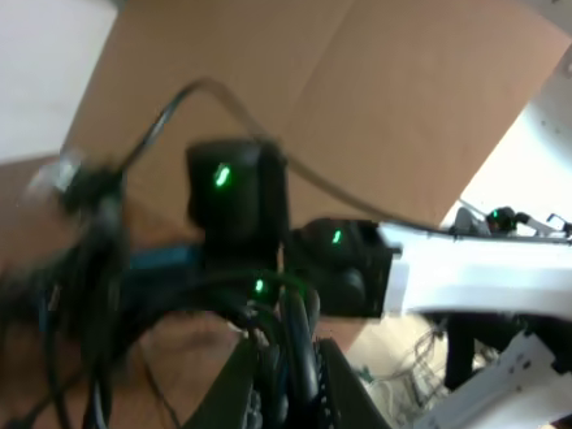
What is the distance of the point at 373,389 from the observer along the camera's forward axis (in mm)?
2700

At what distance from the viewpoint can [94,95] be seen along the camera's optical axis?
0.93 metres

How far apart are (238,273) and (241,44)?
691mm

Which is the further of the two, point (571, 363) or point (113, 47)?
point (113, 47)

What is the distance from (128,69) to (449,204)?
74.6 centimetres

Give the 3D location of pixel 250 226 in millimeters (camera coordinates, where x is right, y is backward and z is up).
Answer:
(-24, -279, -8)

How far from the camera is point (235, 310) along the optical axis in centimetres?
29.0

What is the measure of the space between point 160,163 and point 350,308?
2.506 feet

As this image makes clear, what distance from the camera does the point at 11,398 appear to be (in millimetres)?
455

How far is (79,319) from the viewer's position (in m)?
0.27

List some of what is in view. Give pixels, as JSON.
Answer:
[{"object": "black cables", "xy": [287, 355]}]

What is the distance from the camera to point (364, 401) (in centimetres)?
6.6

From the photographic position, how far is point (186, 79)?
2.925 feet

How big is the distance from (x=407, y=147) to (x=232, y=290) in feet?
2.24

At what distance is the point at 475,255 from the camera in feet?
0.95

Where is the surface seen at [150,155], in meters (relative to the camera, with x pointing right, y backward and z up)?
(-0.304, -0.947, 0.133)

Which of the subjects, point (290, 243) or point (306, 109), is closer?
point (290, 243)

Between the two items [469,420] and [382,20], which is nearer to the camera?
[469,420]
